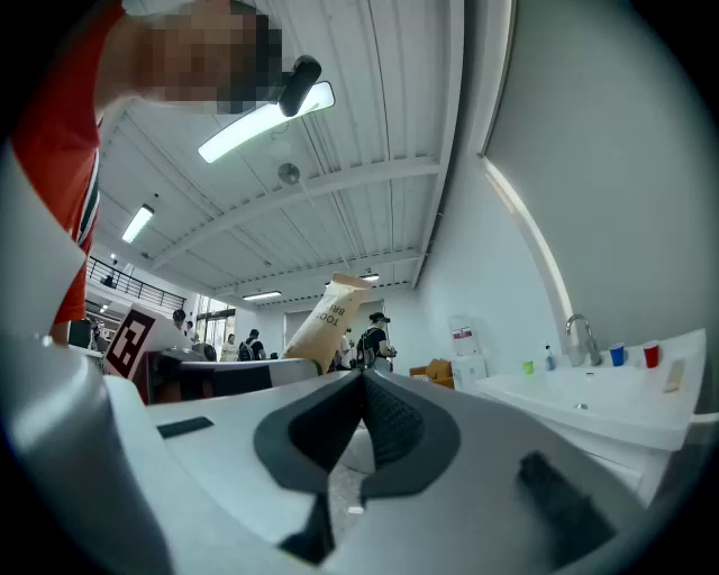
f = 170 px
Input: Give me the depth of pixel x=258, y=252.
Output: 2.86 meters
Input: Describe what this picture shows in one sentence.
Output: A fisheye view past a gripper's dark jaws shows a large white room with a sink and colored cups on the right, a tan bag in the middle, a person in an orange-red top close by on the left, and several people in the background.
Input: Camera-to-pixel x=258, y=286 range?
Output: 3.80 meters
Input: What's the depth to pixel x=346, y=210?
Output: 2.28 meters
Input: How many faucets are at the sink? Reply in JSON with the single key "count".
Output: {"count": 1}
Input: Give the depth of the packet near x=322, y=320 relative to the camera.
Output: 0.15 meters
